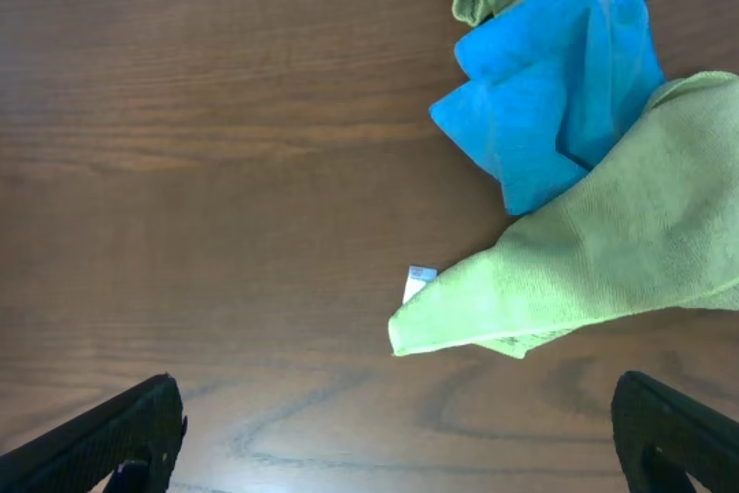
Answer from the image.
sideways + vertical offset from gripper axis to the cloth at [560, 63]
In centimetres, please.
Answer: 11.8 right; 5.8 up
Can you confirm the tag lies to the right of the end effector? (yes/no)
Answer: yes
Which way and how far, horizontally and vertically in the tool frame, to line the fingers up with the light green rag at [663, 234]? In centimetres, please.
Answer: 17.5 right; 4.1 down
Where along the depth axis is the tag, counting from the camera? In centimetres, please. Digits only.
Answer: 33.7
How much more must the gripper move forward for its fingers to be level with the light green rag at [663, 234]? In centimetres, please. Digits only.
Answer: 19.1
